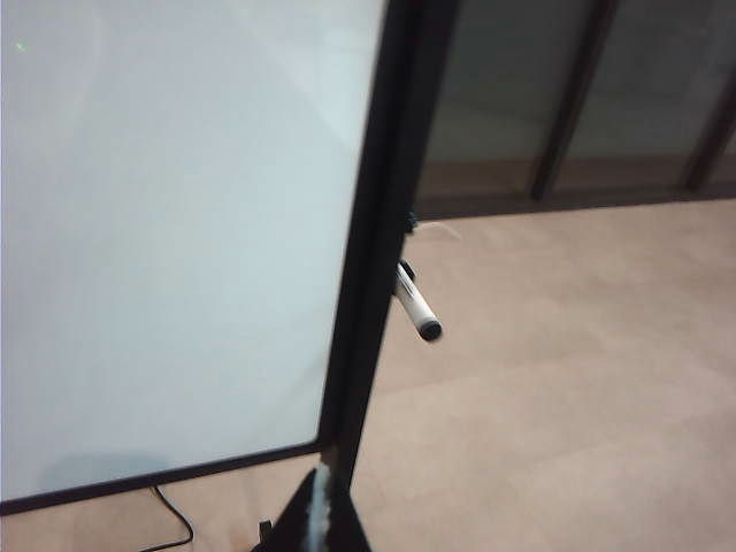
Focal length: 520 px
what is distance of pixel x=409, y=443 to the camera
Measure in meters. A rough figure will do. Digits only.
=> 1.32
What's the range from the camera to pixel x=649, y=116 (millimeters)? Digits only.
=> 2459
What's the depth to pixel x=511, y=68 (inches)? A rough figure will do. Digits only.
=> 81
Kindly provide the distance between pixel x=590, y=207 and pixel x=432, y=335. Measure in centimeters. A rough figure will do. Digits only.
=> 263
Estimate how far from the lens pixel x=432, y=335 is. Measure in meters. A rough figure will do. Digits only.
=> 0.34
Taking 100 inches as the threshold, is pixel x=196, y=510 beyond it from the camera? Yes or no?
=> No.
